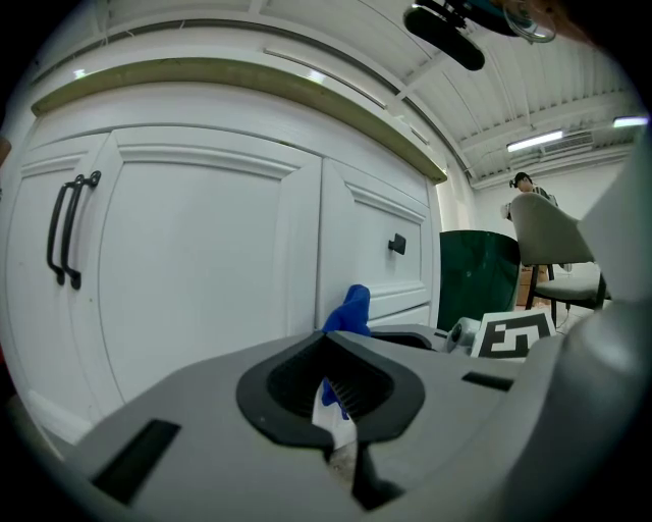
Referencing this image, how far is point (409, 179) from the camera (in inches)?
11.31

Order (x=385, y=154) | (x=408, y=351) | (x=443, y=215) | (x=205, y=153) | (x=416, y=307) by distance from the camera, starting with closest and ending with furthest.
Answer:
(x=408, y=351) < (x=205, y=153) < (x=385, y=154) < (x=416, y=307) < (x=443, y=215)

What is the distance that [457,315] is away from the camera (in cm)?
70.0

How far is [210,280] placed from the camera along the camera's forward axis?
0.413ft

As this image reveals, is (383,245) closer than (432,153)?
Yes

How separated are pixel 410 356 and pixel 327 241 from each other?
0.466ft

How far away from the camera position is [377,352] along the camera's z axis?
0.076 metres

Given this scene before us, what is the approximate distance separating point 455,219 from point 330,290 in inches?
114.57

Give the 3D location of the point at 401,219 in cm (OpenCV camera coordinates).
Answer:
(14.5, -7.6, 26.8)

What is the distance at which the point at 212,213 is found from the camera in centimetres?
12.8

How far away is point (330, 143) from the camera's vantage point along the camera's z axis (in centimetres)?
19.2

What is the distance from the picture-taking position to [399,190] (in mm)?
264

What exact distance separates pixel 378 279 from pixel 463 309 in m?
0.862

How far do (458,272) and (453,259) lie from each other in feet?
0.256

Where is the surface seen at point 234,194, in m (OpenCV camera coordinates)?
(-0.092, -0.068, 0.138)

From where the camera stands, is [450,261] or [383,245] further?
[450,261]

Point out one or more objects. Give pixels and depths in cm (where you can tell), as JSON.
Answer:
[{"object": "green bin", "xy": [479, 275]}, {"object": "cloth", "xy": [349, 308], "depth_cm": 15.1}]

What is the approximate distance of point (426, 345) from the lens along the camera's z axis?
133 mm
